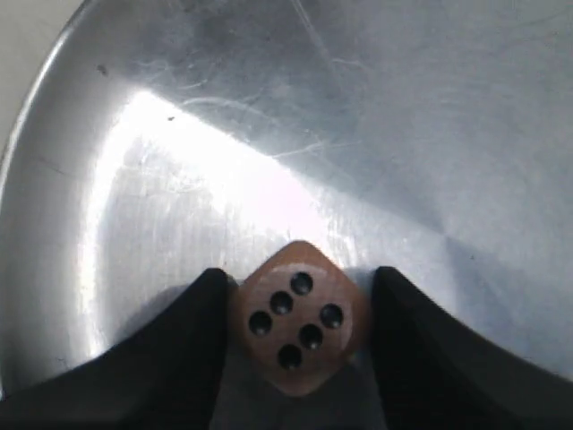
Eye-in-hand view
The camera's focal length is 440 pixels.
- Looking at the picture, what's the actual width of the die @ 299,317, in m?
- Around 0.030 metres.
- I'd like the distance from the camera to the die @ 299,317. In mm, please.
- Around 104 millimetres.
